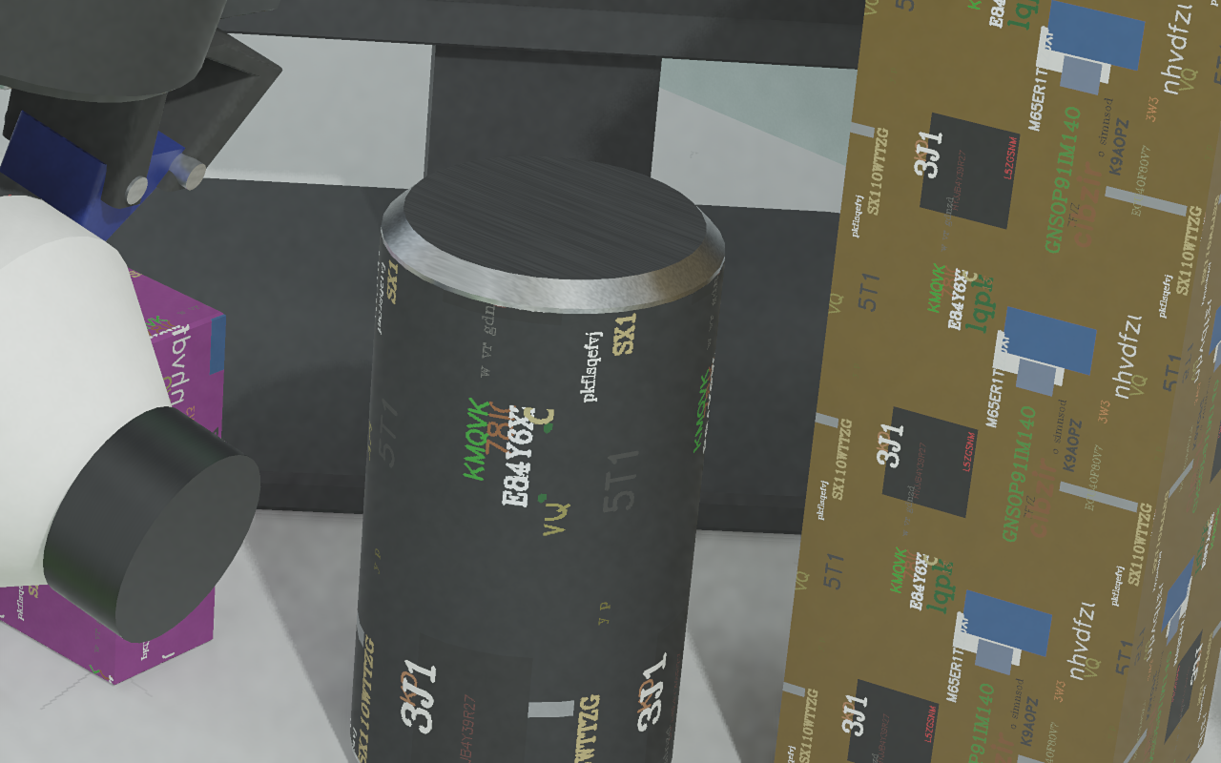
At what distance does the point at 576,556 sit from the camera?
0.70 m

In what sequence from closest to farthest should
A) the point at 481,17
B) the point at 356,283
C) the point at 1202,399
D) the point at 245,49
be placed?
the point at 245,49, the point at 1202,399, the point at 481,17, the point at 356,283

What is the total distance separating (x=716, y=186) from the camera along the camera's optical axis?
3.390ft

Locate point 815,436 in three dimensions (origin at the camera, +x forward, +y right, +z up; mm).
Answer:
(702, 39, -10)

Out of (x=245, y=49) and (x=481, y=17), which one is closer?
(x=245, y=49)

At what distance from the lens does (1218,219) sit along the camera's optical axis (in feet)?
2.17

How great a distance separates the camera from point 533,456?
68.7 centimetres

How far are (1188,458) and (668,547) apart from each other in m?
0.10

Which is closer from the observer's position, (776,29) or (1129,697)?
(1129,697)

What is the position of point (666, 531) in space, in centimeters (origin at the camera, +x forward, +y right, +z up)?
(70.8, 1.1, -2.9)

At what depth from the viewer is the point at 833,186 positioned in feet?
3.41

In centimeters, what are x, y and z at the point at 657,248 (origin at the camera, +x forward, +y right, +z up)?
(69.1, 0.9, 2.5)

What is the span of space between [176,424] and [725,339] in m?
0.43

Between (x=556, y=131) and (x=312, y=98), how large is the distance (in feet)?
0.60

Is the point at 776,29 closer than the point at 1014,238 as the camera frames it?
No

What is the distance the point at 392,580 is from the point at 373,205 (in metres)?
0.28

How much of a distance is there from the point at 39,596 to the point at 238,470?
0.28m

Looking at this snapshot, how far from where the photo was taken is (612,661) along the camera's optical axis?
0.71 meters

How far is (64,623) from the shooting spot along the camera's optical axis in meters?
0.77

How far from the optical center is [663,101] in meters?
1.09

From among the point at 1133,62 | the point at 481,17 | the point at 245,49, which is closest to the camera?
the point at 245,49

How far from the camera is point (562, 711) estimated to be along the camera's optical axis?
0.71m

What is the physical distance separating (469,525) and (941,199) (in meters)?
0.11
